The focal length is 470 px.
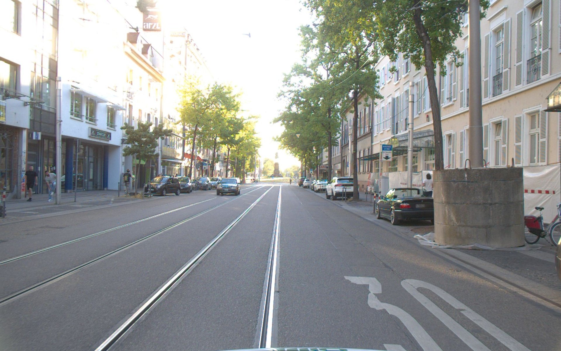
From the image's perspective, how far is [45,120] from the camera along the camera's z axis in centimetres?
2792

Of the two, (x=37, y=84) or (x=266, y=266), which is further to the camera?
(x=37, y=84)

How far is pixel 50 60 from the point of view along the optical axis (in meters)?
28.7

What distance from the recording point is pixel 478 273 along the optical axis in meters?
8.12

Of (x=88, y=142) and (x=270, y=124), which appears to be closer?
(x=88, y=142)

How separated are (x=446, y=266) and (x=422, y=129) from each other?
24.0 m

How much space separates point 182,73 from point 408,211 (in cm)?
4230

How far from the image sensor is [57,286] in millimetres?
6257

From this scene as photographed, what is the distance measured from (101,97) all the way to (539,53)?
96.7 feet

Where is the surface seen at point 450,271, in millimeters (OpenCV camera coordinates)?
(2843, 1623, 8133)

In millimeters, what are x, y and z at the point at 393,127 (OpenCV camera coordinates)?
(8945, -3566, 38830)

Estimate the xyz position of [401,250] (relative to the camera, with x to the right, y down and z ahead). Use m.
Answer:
(2.57, 1.64, 10.39)

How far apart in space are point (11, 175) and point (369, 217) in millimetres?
18661

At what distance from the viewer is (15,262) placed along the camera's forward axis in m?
7.91

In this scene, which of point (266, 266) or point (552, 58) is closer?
point (266, 266)

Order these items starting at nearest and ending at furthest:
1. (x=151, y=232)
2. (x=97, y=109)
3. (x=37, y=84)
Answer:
(x=151, y=232) → (x=37, y=84) → (x=97, y=109)

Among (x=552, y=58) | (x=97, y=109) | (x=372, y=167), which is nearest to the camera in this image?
(x=552, y=58)

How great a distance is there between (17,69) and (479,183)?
23233 mm

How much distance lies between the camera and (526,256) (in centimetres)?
983

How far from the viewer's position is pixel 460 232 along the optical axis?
37.0 feet

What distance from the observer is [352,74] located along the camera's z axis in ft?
104

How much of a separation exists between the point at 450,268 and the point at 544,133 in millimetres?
10743

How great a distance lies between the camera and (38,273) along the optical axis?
23.1 feet
